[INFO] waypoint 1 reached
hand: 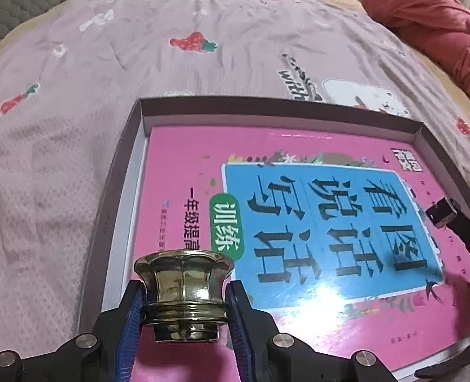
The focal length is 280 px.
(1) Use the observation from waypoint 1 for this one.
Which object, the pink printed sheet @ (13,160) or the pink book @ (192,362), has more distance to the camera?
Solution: the pink printed sheet
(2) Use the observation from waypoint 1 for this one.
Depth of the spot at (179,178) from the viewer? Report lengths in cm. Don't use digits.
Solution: twenty centimetres
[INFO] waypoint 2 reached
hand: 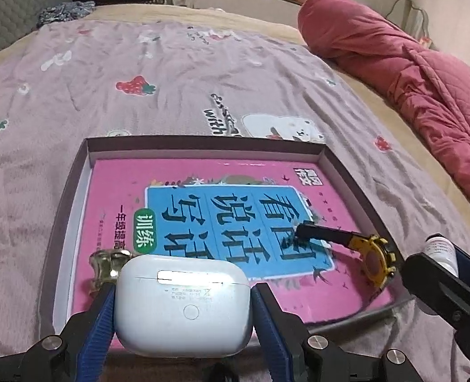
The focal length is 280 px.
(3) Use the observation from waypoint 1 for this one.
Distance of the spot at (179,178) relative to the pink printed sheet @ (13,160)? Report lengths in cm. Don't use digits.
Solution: fifteen centimetres
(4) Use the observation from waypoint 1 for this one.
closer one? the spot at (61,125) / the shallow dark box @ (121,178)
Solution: the shallow dark box @ (121,178)
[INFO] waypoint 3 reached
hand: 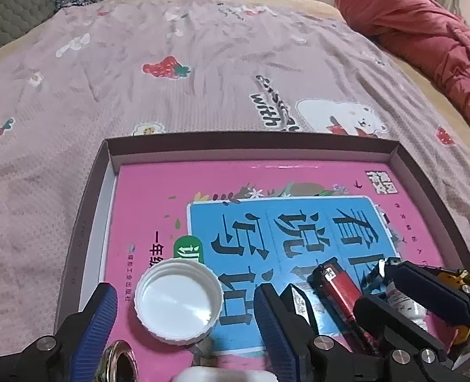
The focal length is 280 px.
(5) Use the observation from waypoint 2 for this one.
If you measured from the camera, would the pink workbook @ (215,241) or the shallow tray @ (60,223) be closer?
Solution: the shallow tray
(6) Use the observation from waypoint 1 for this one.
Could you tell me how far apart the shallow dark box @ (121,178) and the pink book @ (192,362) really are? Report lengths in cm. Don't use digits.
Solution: twelve centimetres
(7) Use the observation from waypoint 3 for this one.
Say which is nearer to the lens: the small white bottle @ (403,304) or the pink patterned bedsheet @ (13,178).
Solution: the small white bottle
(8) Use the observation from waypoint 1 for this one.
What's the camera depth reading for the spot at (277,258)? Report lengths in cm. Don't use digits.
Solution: sixteen centimetres
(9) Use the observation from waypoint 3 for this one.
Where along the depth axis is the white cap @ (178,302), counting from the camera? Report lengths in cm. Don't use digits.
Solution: fourteen centimetres
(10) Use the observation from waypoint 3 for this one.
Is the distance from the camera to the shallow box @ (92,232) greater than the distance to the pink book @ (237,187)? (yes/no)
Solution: no
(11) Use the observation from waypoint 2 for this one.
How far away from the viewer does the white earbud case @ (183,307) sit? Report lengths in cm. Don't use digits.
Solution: ten centimetres
